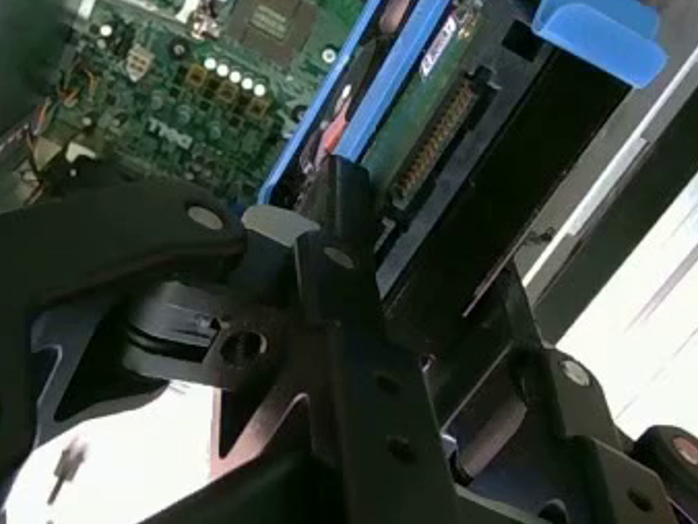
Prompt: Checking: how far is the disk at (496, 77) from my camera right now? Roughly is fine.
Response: Approximately 0.13 m.

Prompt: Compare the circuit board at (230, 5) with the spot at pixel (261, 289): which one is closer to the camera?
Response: The spot at pixel (261, 289).

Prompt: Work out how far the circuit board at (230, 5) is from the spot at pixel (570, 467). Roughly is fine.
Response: approx 0.38 m

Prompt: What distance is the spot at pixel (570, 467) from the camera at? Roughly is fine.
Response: The depth is 0.10 m.

